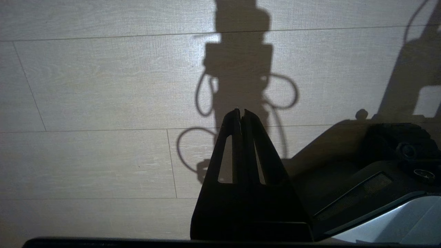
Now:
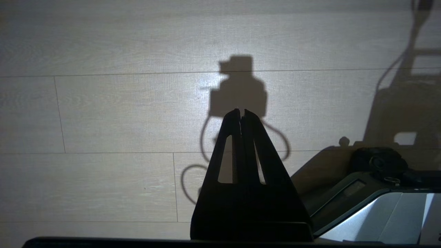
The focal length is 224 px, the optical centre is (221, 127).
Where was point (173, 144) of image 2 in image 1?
[166, 120]
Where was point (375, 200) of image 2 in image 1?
[405, 204]
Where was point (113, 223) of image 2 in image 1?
[110, 200]
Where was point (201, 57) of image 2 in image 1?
[193, 13]
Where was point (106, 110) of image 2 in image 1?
[84, 82]
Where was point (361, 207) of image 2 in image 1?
[387, 210]
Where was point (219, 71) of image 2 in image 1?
[217, 32]
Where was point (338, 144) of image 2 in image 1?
[354, 118]
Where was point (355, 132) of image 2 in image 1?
[375, 104]
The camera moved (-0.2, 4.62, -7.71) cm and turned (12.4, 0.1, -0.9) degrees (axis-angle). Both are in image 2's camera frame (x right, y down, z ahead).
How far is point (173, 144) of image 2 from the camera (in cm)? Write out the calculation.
Match in image 1: (166, 120)
Lens distortion: small
With the camera's turn undone = (166, 120) rotated by (-12.4, -0.1, 0.9) degrees = (164, 168)
Shift in y = 168 - 144 = 24 px
Pixels from centre = 168 - 127 = 41 px
Depth = (focal length * move down - pixels from centre * move ahead) / shift = (224 * 4.62 - 41 * (-7.71)) / 24 = (1034.88 - (-316.11)) / 24 = 1350.99 / 24 = 56.3 cm
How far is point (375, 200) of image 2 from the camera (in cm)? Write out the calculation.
Match in image 1: (405, 204)
Lens distortion: small
With the camera's turn undone = (405, 204) rotated by (-12.4, -0.1, 0.9) degrees = (423, 267)
Shift in y = 267 - 200 = 67 px
Pixels from centre = 267 - 127 = 140 px
Depth = (focal length * move down - pixels from centre * move ahead) / shift = (224 * 4.62 - 140 * (-7.71)) / 67 = (1034.88 - (-1079.4)) / 67 = 2114.28 / 67 = 31.6 cm
